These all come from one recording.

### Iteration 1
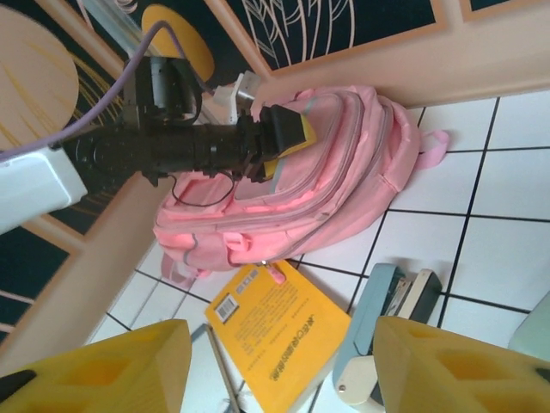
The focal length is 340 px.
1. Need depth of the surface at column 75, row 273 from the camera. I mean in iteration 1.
695 millimetres.

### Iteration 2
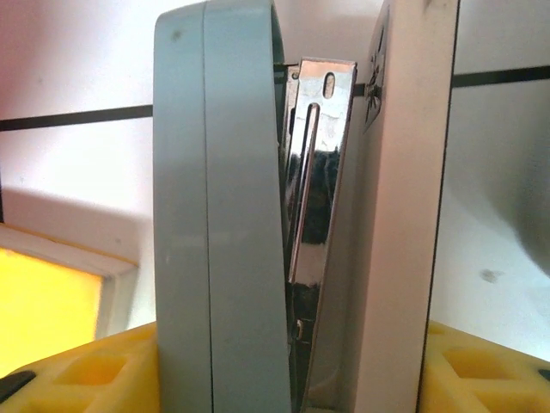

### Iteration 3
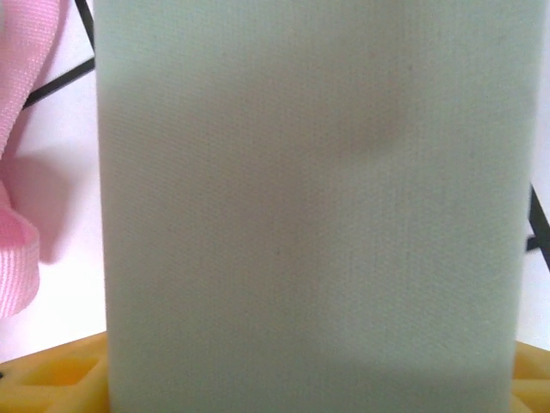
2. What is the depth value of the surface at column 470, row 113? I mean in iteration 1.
474 millimetres.
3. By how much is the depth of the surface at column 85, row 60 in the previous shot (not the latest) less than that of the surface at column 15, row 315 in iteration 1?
515 millimetres.

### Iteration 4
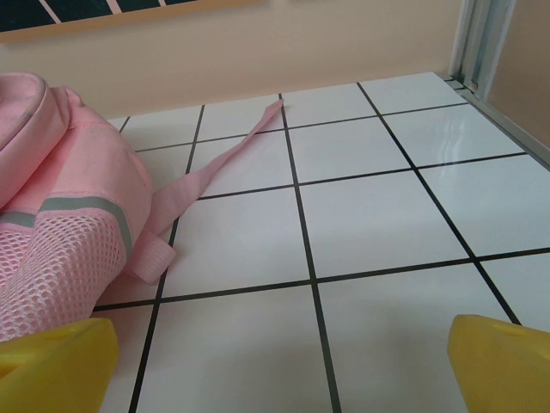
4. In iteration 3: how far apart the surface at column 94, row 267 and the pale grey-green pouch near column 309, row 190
96 millimetres.
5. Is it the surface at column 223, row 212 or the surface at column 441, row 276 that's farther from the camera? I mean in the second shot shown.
The surface at column 441, row 276.
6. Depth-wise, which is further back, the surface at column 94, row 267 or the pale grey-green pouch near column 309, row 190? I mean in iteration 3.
The surface at column 94, row 267.
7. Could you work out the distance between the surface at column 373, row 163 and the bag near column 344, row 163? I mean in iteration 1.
37 millimetres.
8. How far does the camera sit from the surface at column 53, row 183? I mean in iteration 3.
116 millimetres.
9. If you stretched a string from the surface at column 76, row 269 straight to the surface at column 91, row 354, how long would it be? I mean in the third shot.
54 millimetres.
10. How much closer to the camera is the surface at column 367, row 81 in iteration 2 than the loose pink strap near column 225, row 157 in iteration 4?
235 millimetres.
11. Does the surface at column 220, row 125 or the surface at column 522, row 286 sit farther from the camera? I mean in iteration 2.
The surface at column 522, row 286.
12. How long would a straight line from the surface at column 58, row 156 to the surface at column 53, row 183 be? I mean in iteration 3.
10 millimetres.
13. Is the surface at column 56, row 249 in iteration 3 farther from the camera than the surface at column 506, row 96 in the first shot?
Nope.
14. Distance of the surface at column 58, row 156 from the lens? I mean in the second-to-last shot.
116 millimetres.
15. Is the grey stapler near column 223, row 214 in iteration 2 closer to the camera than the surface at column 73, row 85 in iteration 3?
Yep.
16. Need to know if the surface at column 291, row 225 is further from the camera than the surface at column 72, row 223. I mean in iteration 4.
Yep.
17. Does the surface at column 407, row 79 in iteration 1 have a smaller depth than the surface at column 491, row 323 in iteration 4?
Nope.
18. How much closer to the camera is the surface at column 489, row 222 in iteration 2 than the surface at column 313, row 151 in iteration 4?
224 millimetres.
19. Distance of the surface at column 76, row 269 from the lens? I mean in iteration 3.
116 millimetres.
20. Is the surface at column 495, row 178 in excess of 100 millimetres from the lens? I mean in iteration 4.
Yep.
